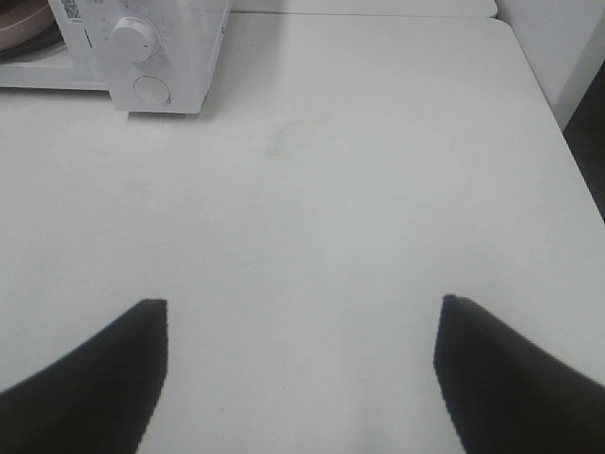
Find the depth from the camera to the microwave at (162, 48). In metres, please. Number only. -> 0.458
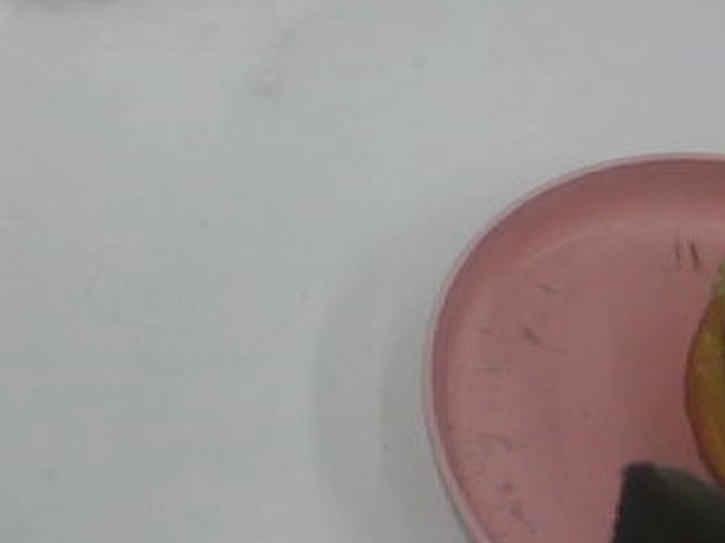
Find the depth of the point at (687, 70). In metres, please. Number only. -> 0.534
